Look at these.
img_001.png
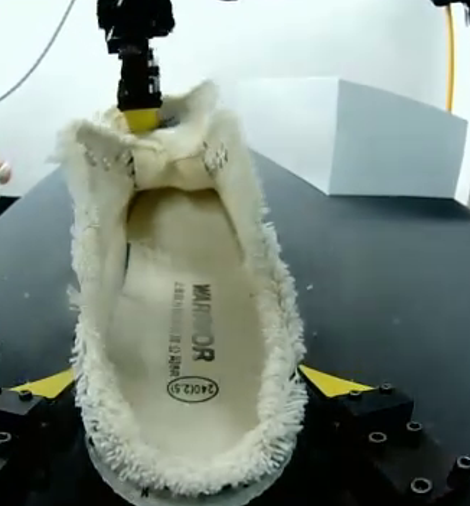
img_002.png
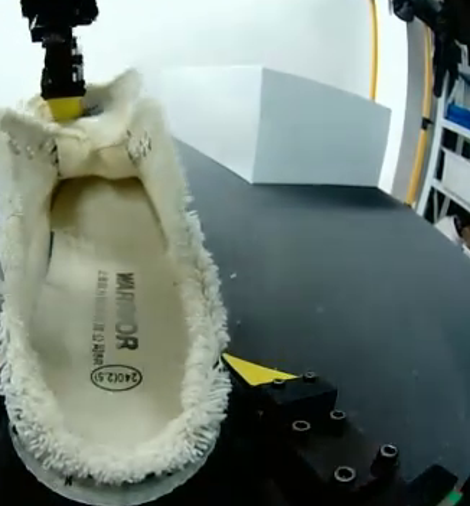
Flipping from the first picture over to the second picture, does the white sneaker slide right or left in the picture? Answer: left
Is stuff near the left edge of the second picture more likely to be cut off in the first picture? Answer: no
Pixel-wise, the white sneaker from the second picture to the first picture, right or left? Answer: right
